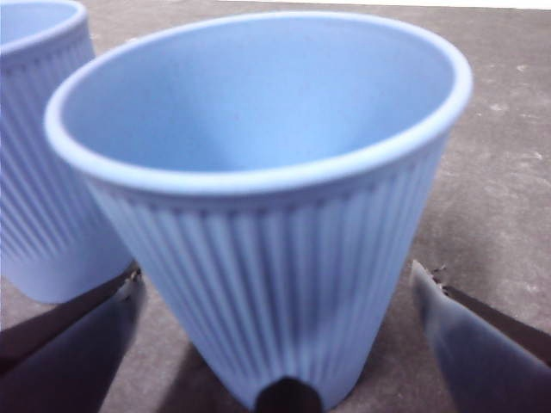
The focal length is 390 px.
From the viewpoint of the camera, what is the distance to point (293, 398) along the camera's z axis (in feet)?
0.361

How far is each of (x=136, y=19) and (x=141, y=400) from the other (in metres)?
0.541

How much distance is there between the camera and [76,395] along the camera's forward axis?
94mm

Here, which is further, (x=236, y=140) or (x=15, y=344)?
(x=236, y=140)

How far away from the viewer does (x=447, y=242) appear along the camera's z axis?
18.2 cm

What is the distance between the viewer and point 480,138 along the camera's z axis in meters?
0.246

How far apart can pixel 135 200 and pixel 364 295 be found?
5.0 cm

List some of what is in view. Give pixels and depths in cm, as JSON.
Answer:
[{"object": "cup", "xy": [268, 198], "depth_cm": 5.5}]

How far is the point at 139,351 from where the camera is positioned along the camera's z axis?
152mm

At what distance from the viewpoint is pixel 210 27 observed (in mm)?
109

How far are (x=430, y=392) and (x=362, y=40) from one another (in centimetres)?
11.4

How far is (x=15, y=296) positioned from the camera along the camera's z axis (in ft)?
0.584

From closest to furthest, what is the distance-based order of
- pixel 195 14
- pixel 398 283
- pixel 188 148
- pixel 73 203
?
pixel 188 148, pixel 73 203, pixel 398 283, pixel 195 14

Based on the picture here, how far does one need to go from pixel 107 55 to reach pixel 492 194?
0.191 m

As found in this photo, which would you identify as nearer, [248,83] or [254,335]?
[254,335]

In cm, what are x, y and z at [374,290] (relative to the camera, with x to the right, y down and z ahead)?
(2.0, 1.8, 8.4)

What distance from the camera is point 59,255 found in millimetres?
153

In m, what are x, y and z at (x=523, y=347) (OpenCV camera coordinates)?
(0.053, 0.031, 0.085)
